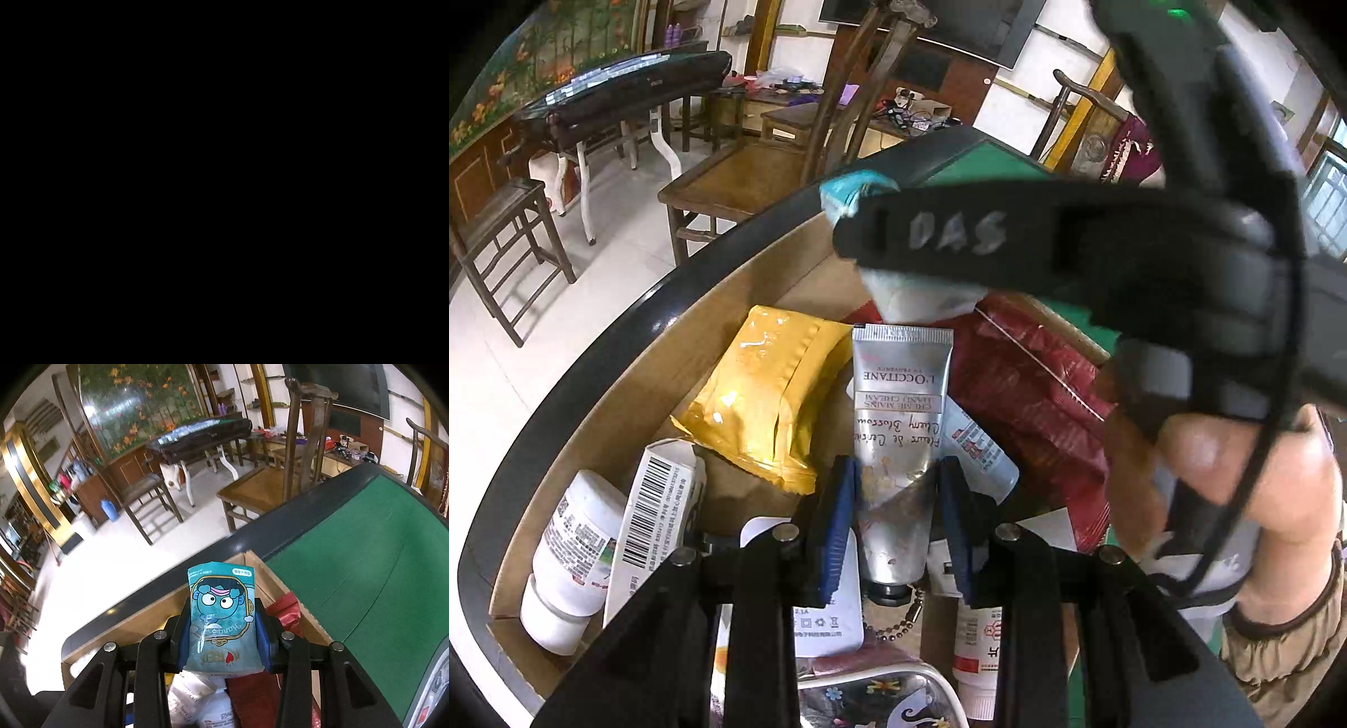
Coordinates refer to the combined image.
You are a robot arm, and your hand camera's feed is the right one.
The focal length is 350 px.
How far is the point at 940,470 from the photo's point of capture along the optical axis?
4.57 inches

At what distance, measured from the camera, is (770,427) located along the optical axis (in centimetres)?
12.5

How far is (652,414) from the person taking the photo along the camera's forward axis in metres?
0.12

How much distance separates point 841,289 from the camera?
0.674ft

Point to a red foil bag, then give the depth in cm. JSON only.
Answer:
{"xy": [1028, 387], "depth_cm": 14.9}

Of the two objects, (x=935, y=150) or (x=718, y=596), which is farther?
(x=935, y=150)

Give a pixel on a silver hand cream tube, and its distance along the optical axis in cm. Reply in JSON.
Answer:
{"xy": [898, 427], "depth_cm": 12.2}

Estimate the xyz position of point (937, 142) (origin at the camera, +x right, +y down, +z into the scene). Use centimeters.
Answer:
(5.9, -34.6, 42.3)

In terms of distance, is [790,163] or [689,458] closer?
[689,458]

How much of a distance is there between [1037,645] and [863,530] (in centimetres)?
7.5

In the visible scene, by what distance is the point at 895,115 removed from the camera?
1529mm

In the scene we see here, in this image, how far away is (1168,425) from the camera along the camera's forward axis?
0.179 ft

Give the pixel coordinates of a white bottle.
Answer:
(576, 553)

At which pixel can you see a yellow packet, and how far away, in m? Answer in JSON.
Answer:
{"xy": [764, 393], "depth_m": 0.129}

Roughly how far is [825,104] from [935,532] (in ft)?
2.08

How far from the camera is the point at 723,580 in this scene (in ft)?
0.21

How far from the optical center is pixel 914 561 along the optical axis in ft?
0.35

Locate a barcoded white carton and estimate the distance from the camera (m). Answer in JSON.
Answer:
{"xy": [654, 521], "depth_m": 0.085}

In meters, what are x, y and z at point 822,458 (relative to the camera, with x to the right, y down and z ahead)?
(-0.033, 0.036, 0.147)

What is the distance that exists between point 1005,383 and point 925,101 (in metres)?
2.21

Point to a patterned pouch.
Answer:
(876, 695)

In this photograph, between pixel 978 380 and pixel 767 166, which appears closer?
pixel 978 380

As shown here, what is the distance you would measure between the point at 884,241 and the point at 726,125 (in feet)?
8.10
